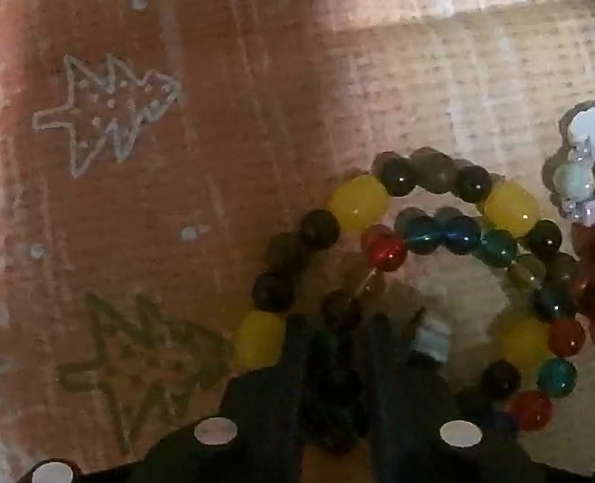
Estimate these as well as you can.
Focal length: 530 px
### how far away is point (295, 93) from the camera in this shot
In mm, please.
128 mm

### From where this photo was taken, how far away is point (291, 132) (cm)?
12.6 cm

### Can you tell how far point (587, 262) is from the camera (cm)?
12.0 cm

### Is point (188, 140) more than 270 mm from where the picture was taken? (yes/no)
no

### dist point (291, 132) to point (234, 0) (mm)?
42 mm

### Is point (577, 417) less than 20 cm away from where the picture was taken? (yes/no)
yes

